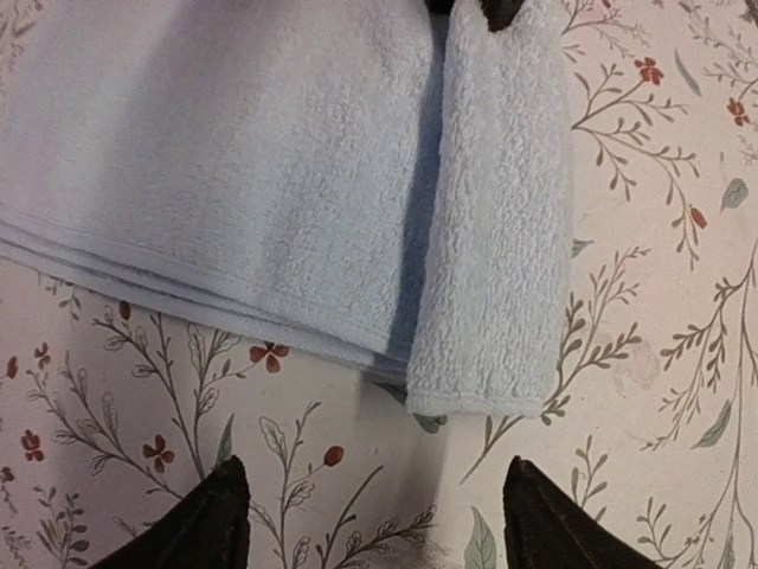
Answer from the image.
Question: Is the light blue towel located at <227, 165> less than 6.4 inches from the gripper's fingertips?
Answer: Yes.

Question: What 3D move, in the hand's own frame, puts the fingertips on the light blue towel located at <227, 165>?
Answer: 2.1 inches left, 2.6 inches up, 3.1 inches forward.

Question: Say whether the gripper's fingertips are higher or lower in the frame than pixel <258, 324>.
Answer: Lower.

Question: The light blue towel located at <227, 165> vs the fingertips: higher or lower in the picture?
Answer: Higher.

